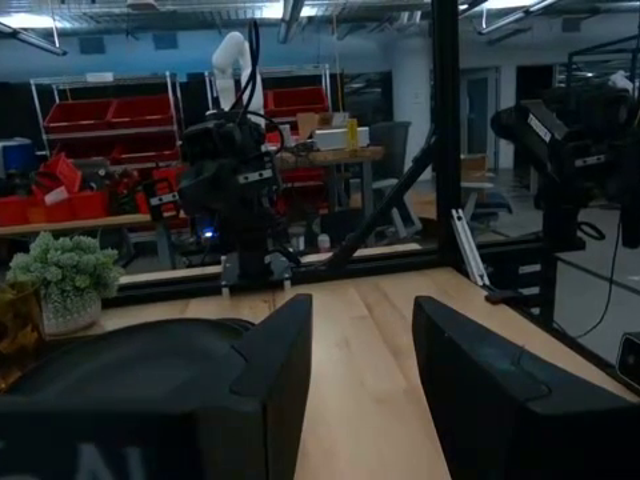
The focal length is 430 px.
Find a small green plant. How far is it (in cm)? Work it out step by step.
Position in the image: (66, 264)
Edge pixels: (32, 243), (105, 297)
Apparent size = √((105 - 32)² + (297 - 243)²) = 91 px
Real size ≈ 12.8 cm
Distance from the camera = focal length × real size / apparent size = 430 × 12.8 / 91 = 60.5 cm
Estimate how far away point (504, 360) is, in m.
0.071
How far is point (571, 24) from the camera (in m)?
4.828
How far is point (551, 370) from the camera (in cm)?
6.8
